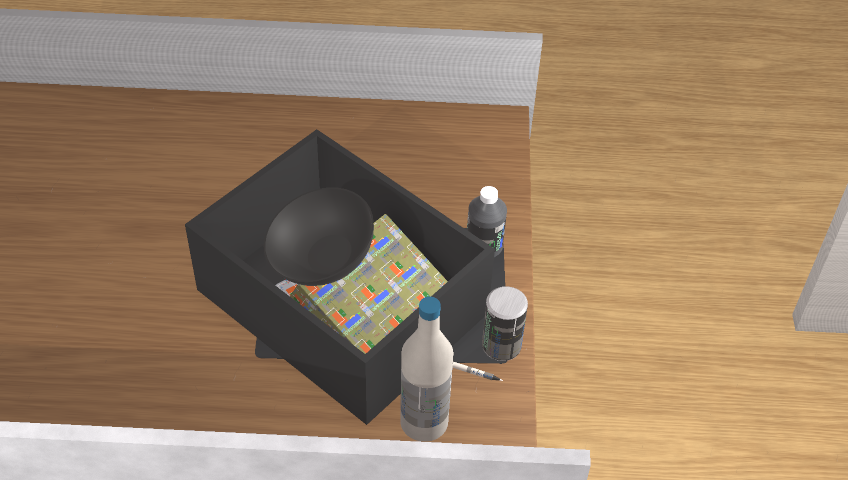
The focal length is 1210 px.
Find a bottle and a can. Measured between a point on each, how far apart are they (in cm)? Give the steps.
Bottle: pixel (488, 218), depth ≈ 206.2 cm
Can: pixel (504, 323), depth ≈ 191.2 cm
Gap across the image ≈ 17.0 cm
Depth gap = 206.2 - 191.2 = 15.0 cm
Total distance = sqrt(gap across the image^2 + depth gap^2) = sqrt(17.0^2 + 15.0^2) = 22.7 cm
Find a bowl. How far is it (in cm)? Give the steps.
Pixel: (319, 236)
Edges: (268, 263), (370, 212)
Apparent size = sqrt((370 - 268)^2 + (263 - 212)^2) = 114 px
True size ≈ 18.2 cm
Depth = focal length * true size / apparent size = 1210 * 18.2 / 114 = 193.2 cm
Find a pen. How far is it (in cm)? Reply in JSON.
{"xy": [475, 371], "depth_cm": 196.8}
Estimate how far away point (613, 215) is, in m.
3.109
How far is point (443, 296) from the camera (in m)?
1.871
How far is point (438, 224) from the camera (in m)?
1.980
